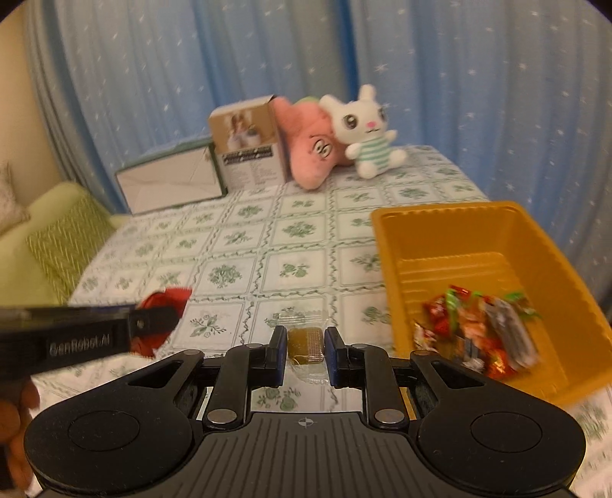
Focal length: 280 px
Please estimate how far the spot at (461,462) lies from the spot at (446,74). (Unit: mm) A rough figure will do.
837

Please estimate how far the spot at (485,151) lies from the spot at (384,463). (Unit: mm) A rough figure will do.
889

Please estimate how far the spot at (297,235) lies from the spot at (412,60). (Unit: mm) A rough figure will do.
541

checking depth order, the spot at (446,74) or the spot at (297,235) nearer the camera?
spot at (297,235)

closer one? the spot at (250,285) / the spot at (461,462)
spot at (461,462)

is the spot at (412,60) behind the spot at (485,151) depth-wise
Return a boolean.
false

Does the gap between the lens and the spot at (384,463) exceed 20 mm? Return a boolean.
true

